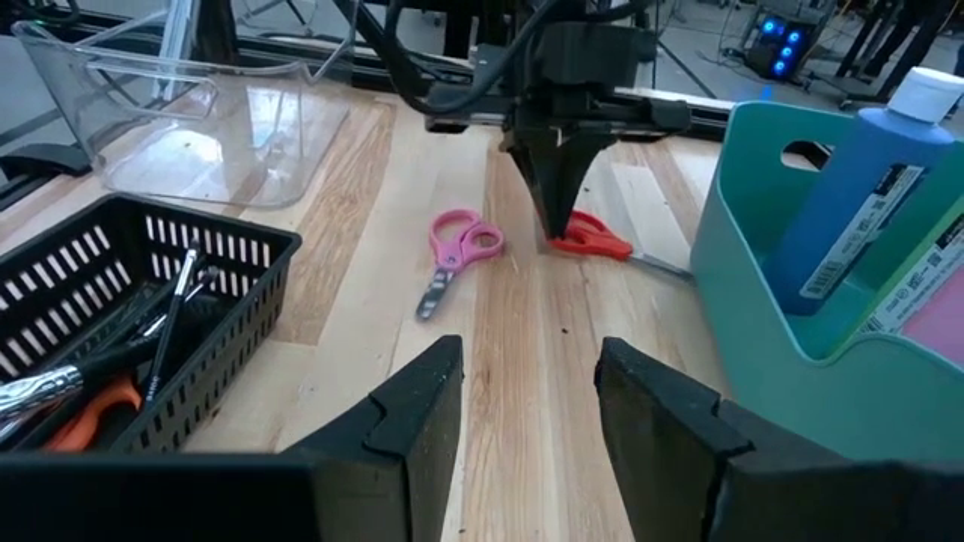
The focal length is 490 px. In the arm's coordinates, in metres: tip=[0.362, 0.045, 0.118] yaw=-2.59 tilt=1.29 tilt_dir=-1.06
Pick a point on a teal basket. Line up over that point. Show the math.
Teal basket: pixel (865, 393)
Going straight down, the gripper lands: below the image
Error right in the image ≈ 0.136 m
Error up in the image ≈ 0.040 m
Image right, in the arm's axes = (cos(yaw), sin(yaw)) = (cos(-2.59), sin(-2.59)) = (-0.852, -0.524)
Image up, in the arm's axes = (-sin(yaw), cos(yaw)) = (0.524, -0.852)
Move = error right × image right + error up × image up = 0.136 × (-0.852, -0.524) + 0.040 × (0.524, -0.852) = (-0.095, -0.105) m
Target = tip + move = (0.362, 0.045) + (-0.095, -0.105) = (0.267, -0.060) m
Length of the move = √((-0.095)² + (-0.105)²) = 0.142 m
Lined up already (within 0.02 m)? 0.142 ≥ 0.02, so no
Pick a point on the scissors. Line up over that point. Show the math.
Scissors: pixel (460, 250)
Going straight down, the gripper lands: below the image
Error right in the image ≈ -0.013 m
Error up in the image ≈ 0.214 m
Image right, in the arm's axes = (cos(yaw), sin(yaw)) = (cos(-2.59), sin(-2.59)) = (-0.852, -0.524)
Image up, in the arm's axes = (-sin(yaw), cos(yaw)) = (0.524, -0.852)
Move = error right × image right + error up × image up = -0.013 × (-0.852, -0.524) + 0.214 × (0.524, -0.852) = (0.123, -0.176) m
Target = tip + move = (0.362, 0.045) + (0.123, -0.176) = (0.485, -0.131) m
Length of the move = √(0.123² + (-0.176)²) = 0.215 m
Lined up already (within 0.02 m)? 0.215 ≥ 0.02, so no
